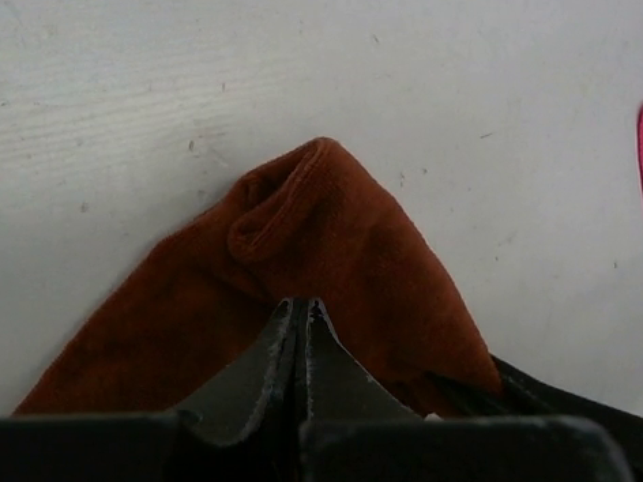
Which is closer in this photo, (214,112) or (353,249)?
(353,249)

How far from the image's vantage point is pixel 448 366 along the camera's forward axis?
0.600ft

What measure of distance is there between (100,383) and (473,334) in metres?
0.127

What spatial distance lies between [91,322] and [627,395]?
0.344m

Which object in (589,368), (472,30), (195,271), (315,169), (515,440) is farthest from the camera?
(589,368)

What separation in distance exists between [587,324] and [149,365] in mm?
269

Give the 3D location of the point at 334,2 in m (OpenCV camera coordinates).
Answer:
(0.006, -0.105, 0.229)

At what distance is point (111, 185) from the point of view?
187 millimetres

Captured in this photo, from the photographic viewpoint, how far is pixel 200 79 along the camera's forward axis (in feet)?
0.660

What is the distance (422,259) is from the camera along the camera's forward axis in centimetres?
18.0

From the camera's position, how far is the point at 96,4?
0.182 metres

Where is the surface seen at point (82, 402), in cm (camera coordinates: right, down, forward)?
(-7.9, 5.3, 17.8)

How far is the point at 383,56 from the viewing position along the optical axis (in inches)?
9.59

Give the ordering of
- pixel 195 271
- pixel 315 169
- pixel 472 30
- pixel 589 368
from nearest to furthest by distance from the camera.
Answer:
pixel 315 169, pixel 195 271, pixel 472 30, pixel 589 368

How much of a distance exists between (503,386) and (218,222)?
0.114 meters

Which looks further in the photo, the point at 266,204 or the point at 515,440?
the point at 266,204

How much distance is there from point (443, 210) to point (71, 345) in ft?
0.577

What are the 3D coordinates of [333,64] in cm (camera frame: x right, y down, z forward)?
(0.5, -7.8, 23.0)

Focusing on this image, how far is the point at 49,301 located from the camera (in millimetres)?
179

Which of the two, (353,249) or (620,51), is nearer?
(353,249)

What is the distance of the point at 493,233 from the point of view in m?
0.285

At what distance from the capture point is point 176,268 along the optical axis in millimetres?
189

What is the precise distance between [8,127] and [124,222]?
0.155ft
